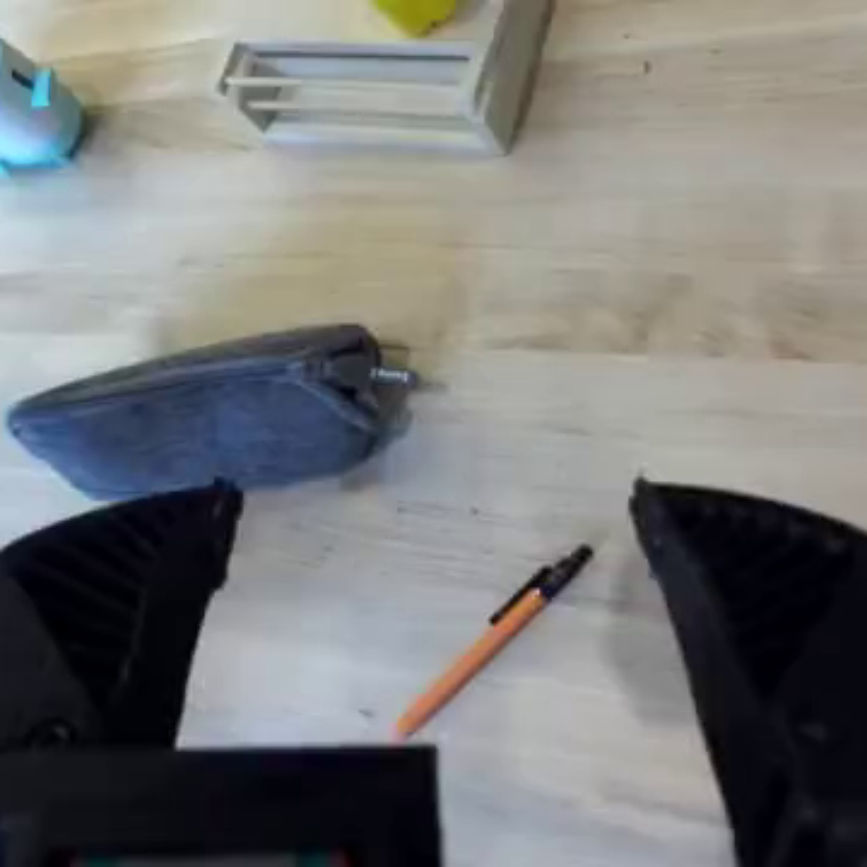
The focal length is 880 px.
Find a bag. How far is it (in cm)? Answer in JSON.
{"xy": [210, 415], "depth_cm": 48.9}
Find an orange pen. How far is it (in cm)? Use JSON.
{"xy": [490, 639], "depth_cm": 46.4}
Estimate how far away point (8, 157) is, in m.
0.660
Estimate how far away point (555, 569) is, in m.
0.458
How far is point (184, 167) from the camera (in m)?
0.630
